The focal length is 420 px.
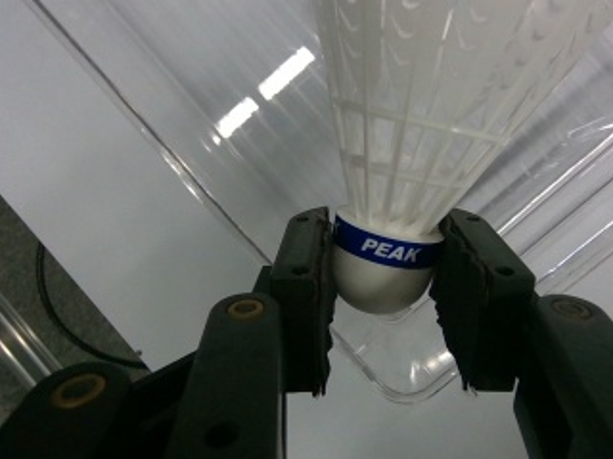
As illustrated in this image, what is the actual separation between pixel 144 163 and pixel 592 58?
8.13 inches

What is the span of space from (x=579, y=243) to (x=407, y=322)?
8.5cm

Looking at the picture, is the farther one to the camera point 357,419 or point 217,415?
point 357,419

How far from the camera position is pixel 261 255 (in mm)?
197

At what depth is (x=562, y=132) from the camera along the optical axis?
0.565 feet

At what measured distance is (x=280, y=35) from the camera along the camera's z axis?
0.188 meters

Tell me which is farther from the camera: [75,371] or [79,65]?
[79,65]

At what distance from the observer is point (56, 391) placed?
0.195ft

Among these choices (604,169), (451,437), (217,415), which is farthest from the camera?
(451,437)

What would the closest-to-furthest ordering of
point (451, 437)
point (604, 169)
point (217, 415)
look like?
1. point (217, 415)
2. point (604, 169)
3. point (451, 437)

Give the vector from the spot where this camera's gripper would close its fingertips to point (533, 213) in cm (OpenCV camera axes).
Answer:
(8.1, -1.5, 6.5)

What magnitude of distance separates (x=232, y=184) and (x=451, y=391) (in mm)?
141

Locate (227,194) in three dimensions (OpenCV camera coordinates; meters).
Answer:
(-0.036, -0.016, 0.197)

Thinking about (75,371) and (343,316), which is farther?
(343,316)

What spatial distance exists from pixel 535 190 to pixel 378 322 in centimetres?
9.3

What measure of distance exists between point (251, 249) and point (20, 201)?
0.377 ft

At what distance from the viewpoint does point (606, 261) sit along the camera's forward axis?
173mm

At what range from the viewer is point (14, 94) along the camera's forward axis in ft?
0.683

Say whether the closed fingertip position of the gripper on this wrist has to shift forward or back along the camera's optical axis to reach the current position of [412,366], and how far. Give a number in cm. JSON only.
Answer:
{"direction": "forward", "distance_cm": 7.9}

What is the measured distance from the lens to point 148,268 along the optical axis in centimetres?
20.6

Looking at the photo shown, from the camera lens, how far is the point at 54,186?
0.685 ft

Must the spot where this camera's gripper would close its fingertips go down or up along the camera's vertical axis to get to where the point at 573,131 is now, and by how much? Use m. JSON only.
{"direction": "up", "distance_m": 0.051}

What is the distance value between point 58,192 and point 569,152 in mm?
237

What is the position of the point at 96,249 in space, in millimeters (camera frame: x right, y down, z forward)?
(-100, 10, 209)

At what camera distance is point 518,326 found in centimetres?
7.0

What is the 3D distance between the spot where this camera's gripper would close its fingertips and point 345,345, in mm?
95

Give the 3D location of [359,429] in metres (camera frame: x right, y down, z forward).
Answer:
(0.026, 0.097, 0.198)
